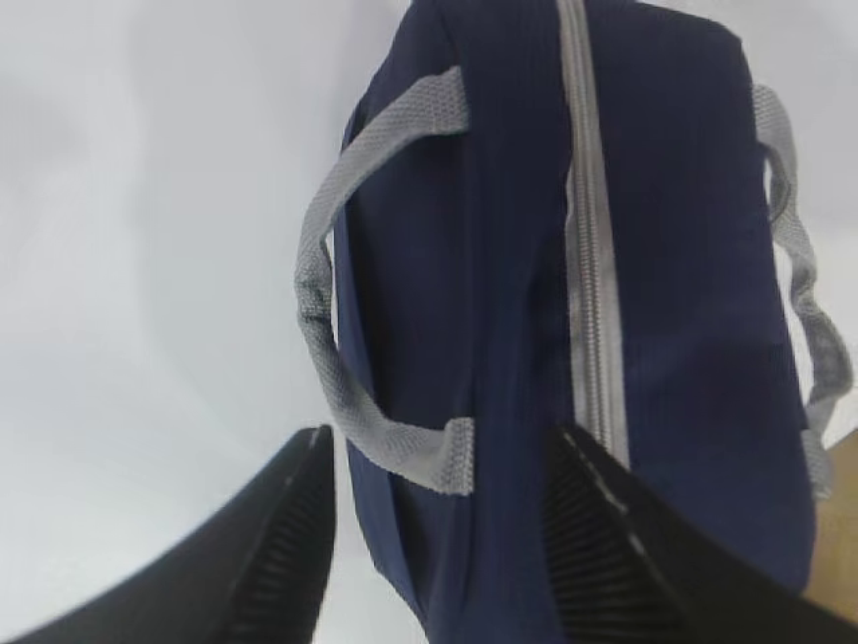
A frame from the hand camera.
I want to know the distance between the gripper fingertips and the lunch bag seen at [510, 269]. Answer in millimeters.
42 mm
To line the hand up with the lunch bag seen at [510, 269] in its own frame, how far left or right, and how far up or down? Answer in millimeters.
14 mm to the right; 31 mm up
